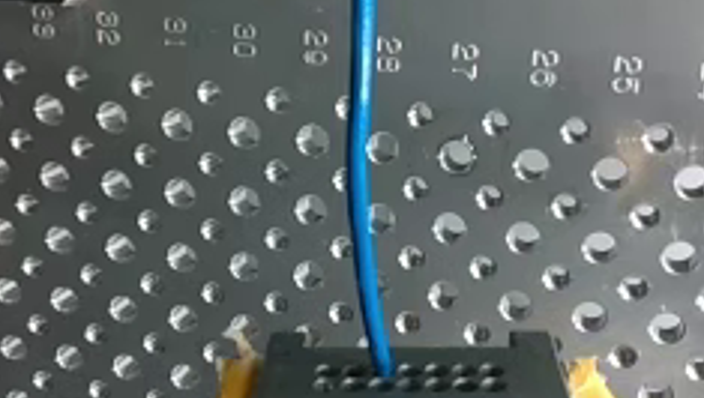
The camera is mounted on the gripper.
- Let me know the depth of point (286, 43). [inches] Leave out the unit.
= 9.6
- what depth is point (603, 207) at
[inches] Leave out the unit.
= 9.1
- In this picture, how far from the camera is point (585, 34) (inches)? Leave out the unit.
= 8.7
- Checking: how far is point (118, 49) from my camera right now (inches)? Leave out the unit.
= 10.1
